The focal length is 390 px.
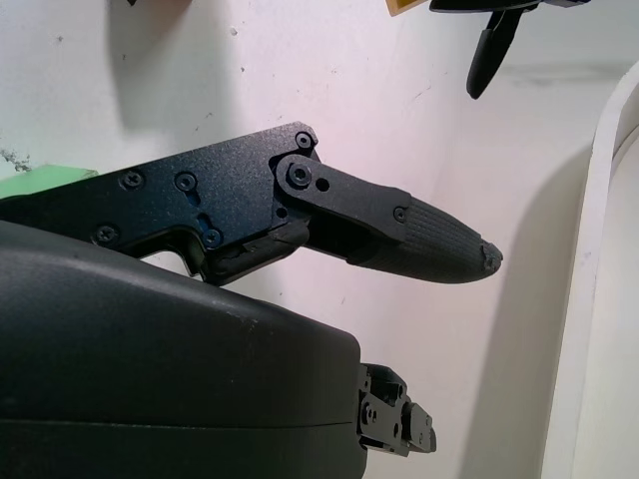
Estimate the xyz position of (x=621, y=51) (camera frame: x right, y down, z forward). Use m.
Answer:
(0.767, -0.494, 1.017)

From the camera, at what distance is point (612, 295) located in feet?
2.436

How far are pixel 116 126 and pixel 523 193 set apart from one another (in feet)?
3.069

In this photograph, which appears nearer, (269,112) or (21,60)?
(21,60)

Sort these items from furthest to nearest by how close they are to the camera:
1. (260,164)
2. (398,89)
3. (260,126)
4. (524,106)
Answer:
(524,106)
(398,89)
(260,126)
(260,164)

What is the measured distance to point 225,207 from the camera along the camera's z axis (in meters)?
0.080

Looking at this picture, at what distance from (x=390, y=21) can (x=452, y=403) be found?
2.159 feet

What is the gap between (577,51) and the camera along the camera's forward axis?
106.8 centimetres

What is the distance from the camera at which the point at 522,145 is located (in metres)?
1.004

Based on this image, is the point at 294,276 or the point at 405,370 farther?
the point at 405,370

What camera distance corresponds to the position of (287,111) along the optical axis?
0.341 metres

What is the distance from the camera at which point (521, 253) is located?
868mm

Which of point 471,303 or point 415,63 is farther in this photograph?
point 471,303

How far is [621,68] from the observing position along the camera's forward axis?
0.997 m

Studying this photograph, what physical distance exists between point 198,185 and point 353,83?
391 millimetres

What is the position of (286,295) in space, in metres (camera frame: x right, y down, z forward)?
(-0.042, 0.055, 0.389)

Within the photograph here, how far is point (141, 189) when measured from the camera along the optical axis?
0.074 meters

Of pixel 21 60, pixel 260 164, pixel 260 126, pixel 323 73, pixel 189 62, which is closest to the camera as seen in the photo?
pixel 260 164

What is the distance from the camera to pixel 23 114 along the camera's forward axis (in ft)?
0.587

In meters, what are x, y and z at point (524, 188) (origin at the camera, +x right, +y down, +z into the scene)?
(0.477, -0.127, 0.946)

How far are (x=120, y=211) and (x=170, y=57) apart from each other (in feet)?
0.672

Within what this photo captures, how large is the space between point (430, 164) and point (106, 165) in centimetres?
59.3

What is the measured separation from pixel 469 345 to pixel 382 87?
0.546 meters
